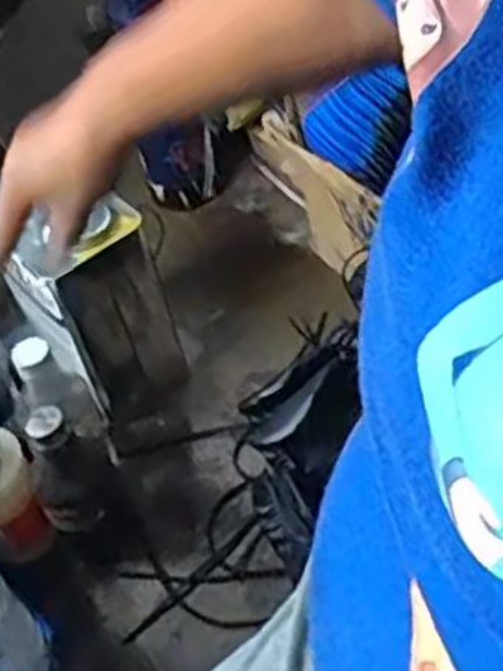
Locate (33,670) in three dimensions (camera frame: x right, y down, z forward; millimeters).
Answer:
(-172, 266, 819)

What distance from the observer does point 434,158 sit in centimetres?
20.1

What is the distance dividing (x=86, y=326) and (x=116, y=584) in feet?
0.811

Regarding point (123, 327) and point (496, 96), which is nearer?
point (496, 96)

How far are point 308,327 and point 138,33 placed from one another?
59.3 cm

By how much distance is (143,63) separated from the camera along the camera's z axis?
0.482 metres

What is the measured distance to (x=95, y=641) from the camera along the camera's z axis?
84.7 cm

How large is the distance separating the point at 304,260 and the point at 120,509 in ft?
1.187

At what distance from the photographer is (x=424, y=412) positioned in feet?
0.622

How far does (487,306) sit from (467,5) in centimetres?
7.3

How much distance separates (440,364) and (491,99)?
60mm

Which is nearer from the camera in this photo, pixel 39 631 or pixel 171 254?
pixel 39 631

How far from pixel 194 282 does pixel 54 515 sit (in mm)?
320

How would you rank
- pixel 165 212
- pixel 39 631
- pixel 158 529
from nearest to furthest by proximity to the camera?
1. pixel 39 631
2. pixel 158 529
3. pixel 165 212

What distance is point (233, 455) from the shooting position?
95.9cm

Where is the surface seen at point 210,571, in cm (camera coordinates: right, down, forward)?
(-3.3, 20.9, 88.2)

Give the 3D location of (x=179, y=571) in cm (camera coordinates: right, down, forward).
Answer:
(-6.1, 20.8, 88.3)

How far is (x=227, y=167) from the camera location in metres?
1.189

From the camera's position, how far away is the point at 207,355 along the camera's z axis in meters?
1.037

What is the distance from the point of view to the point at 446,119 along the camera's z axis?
20.0cm

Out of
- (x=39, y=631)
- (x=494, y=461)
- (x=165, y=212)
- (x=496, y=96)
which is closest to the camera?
(x=494, y=461)

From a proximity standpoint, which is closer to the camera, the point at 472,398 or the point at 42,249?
the point at 472,398

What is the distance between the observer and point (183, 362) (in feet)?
3.372
